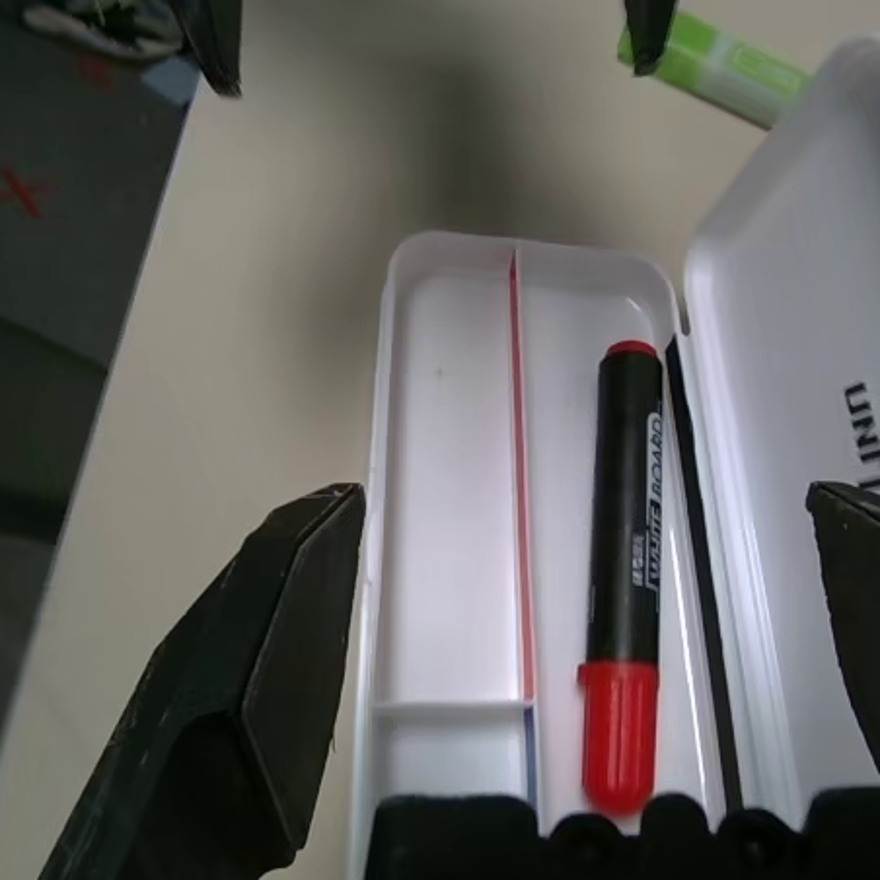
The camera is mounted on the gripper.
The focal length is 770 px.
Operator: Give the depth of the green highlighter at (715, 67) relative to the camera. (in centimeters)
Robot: 28.8 cm
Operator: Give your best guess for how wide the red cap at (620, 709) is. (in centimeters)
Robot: 1.6 cm
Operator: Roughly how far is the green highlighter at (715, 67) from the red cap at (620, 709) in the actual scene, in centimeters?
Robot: 24.1 cm
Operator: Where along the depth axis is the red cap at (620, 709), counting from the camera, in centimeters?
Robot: 17.2 cm
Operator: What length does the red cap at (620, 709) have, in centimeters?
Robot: 3.2 cm
